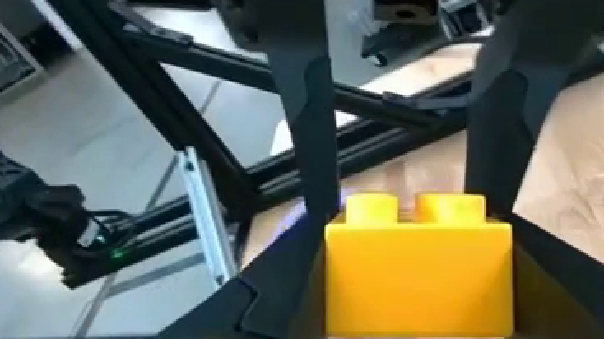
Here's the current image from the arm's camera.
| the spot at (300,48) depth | 131 mm. |
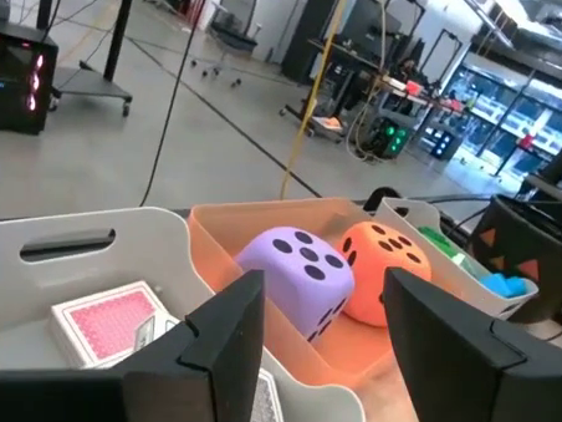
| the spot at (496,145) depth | 4929 mm. |
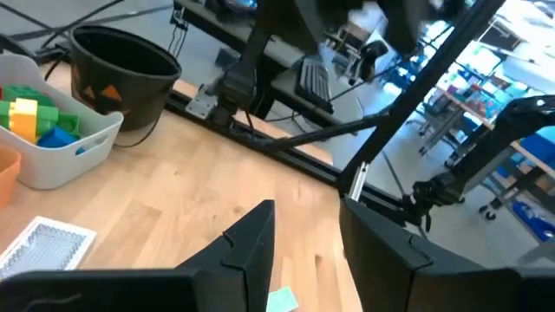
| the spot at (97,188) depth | 411 mm. |
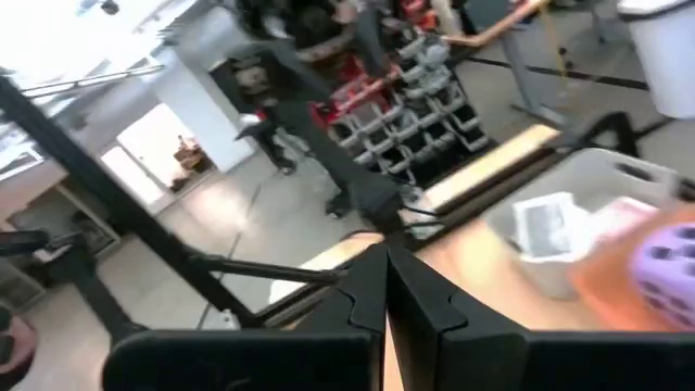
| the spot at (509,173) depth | 681 mm. |
